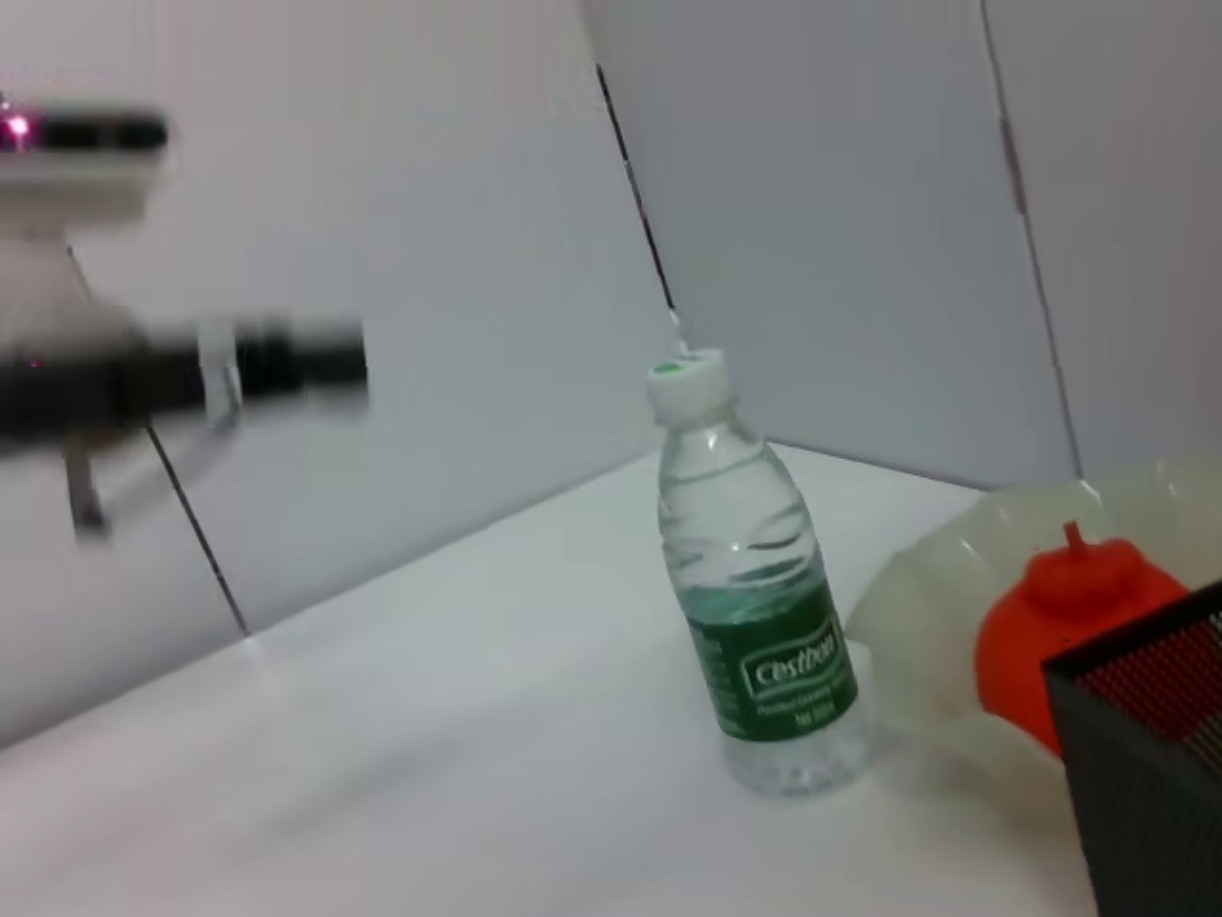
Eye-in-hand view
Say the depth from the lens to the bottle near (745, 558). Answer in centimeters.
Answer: 43.3 cm
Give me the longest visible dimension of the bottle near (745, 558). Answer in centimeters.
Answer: 18.1 cm
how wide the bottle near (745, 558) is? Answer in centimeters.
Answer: 5.8 cm
